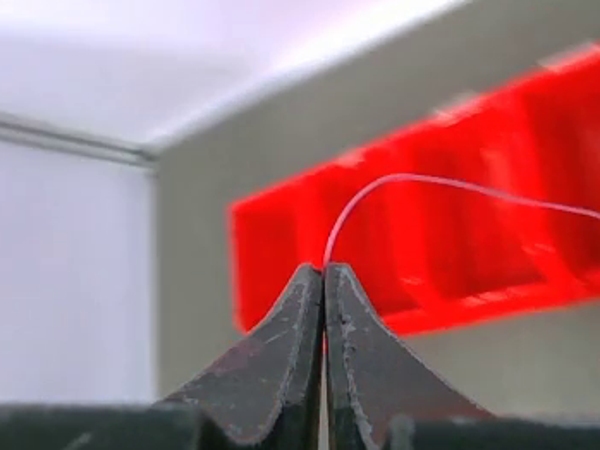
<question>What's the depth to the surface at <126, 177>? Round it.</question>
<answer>roughly 112 cm</answer>
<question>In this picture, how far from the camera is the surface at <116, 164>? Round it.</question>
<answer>roughly 111 cm</answer>
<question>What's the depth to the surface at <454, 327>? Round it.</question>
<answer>roughly 64 cm</answer>
